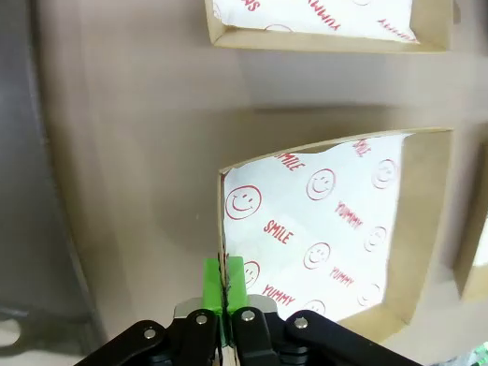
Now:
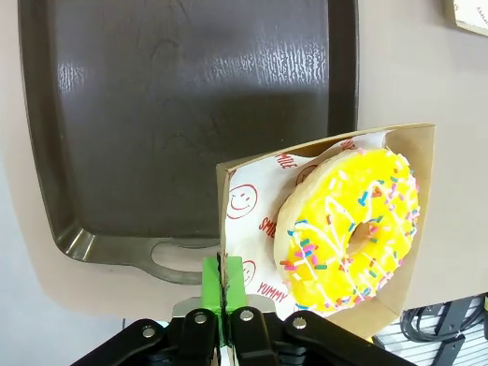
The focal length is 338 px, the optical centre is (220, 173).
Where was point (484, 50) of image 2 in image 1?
[320, 67]
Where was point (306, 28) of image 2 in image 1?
[8, 90]
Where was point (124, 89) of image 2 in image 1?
out of view
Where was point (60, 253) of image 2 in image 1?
out of view
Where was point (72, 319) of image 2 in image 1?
hidden
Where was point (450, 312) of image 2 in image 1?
out of view
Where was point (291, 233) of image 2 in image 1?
moved
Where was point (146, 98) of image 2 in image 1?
out of view
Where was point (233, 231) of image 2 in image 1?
moved
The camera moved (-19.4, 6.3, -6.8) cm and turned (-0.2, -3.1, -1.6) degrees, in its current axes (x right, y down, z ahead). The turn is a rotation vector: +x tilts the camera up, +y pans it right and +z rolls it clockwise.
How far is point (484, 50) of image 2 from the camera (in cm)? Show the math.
Same point in image 1: (320, 67)
Lens distortion: too large to triangulate
Depth ~ 24.7 cm
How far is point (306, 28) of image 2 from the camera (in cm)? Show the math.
Same point in image 1: (8, 90)
Lens distortion: too large to triangulate
Depth ~ 25.7 cm
